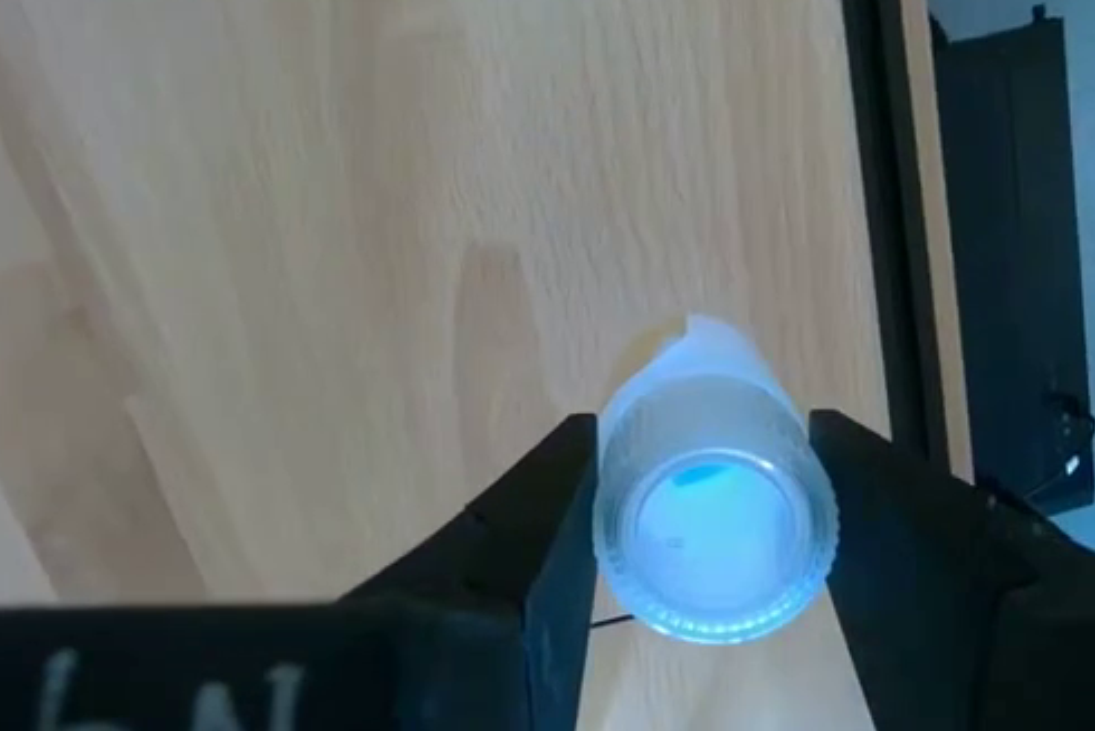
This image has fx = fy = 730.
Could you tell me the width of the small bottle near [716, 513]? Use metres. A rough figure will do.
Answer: 0.03 metres
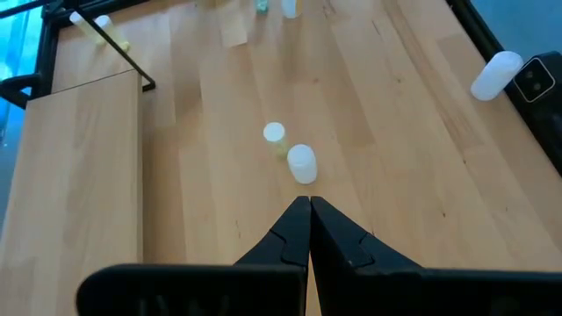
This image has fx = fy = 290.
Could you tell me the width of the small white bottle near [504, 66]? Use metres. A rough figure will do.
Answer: 0.03 metres
